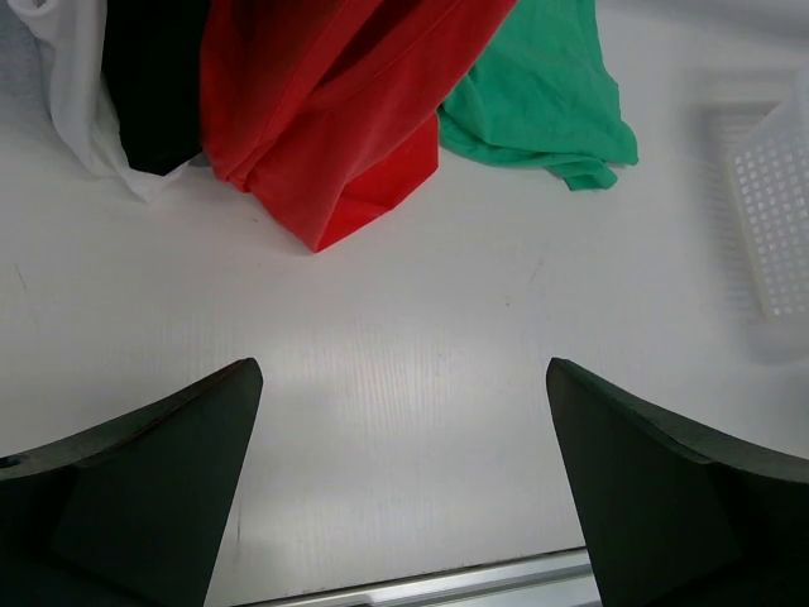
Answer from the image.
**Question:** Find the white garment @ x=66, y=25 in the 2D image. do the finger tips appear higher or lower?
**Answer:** lower

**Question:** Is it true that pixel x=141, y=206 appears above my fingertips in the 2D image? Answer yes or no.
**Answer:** yes

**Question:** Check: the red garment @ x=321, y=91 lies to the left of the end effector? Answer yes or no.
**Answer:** yes

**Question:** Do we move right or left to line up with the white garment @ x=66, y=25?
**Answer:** left

